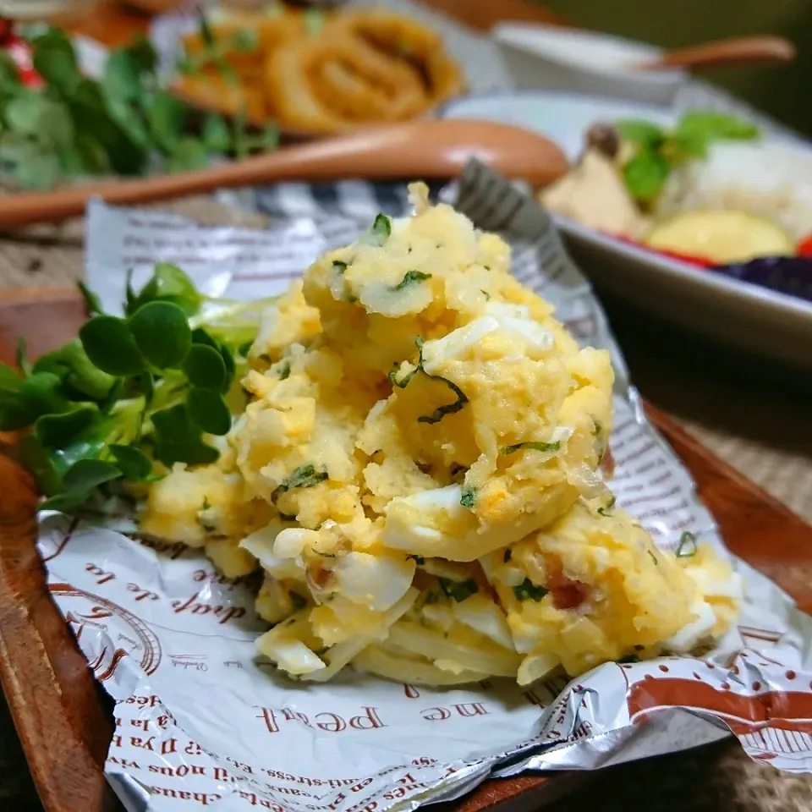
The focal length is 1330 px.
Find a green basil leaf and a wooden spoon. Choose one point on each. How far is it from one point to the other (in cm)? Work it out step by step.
Green basil leaf: at (715, 127), depth ≈ 62.3 cm
Wooden spoon: at (726, 53), depth ≈ 70.6 cm
Difference in the image plane ≈ 6.2 cm
Depth difference = 70.6 - 62.3 = 8.3 cm
Total distance = sqrt(difference in the image plane^2 + depth difference^2) = sqrt(6.2^2 + 8.3^2) = 10.4 cm
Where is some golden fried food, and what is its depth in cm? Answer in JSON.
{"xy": [321, 70], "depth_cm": 67.6}
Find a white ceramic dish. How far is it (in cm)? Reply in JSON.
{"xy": [584, 63], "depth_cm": 71.3}
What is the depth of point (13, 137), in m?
0.552
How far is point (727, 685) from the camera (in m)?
0.391
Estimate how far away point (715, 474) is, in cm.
44.8
